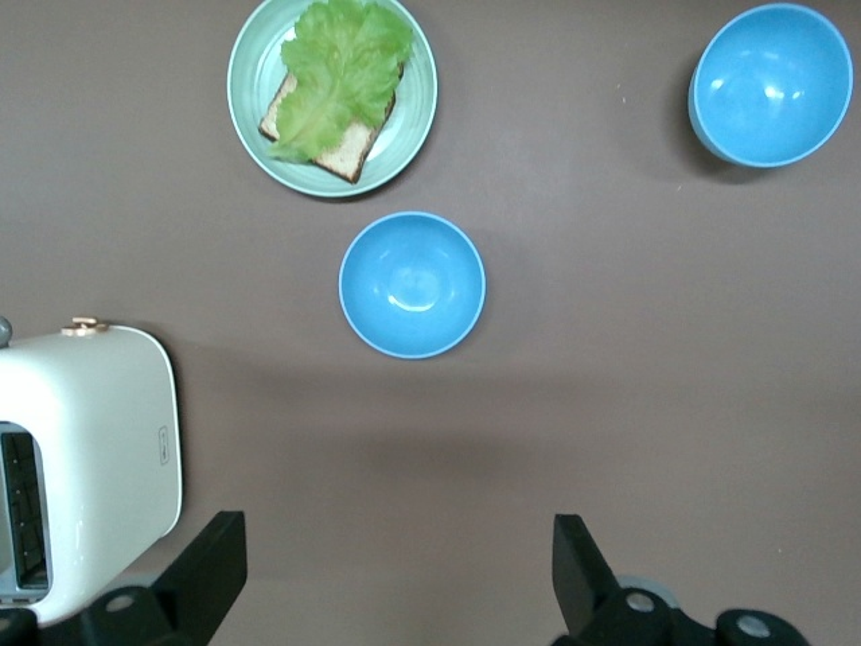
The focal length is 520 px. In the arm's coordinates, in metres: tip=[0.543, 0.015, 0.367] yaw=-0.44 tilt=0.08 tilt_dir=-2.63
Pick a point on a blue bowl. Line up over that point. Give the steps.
Blue bowl: pixel (410, 283)
Spot straight below the gripper: (441, 338)
Error right in the image ≈ -0.030 m
Error up in the image ≈ 0.052 m
Image right, in the arm's axes = (cos(yaw), sin(yaw)) = (cos(-0.44), sin(-0.44)) = (0.905, -0.426)
Image up, in the arm's axes = (-sin(yaw), cos(yaw)) = (0.426, 0.905)
Move = error right × image right + error up × image up = -0.030 × (0.905, -0.426) + 0.052 × (0.426, 0.905) = (-0.005, 0.060) m
Goal = tip + move = (0.543, 0.015) + (-0.005, 0.060) = (0.538, 0.075) m
Length of the move = √((-0.005)² + 0.060²) = 0.060 m
Lined up before moving (within 0.02 m)? 0.060 ≥ 0.02, so no
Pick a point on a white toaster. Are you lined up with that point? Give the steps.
White toaster: pixel (90, 474)
Spot straight below the gripper: (441, 338)
Error right in the image ≈ -0.279 m
Error up in the image ≈ -0.086 m
Image right, in the arm's axes = (cos(yaw), sin(yaw)) = (cos(-0.44), sin(-0.44)) = (0.905, -0.426)
Image up, in the arm's axes = (-sin(yaw), cos(yaw)) = (0.426, 0.905)
Move = error right × image right + error up × image up = -0.279 × (0.905, -0.426) + (-0.086) × (0.426, 0.905) = (-0.289, 0.041) m
Goal = tip + move = (0.543, 0.015) + (-0.289, 0.041) = (0.254, 0.056) m
Length of the move = √((-0.289)² + 0.041²) = 0.292 m
Lined up (within 0.02 m)? 0.292 ≥ 0.02, so no
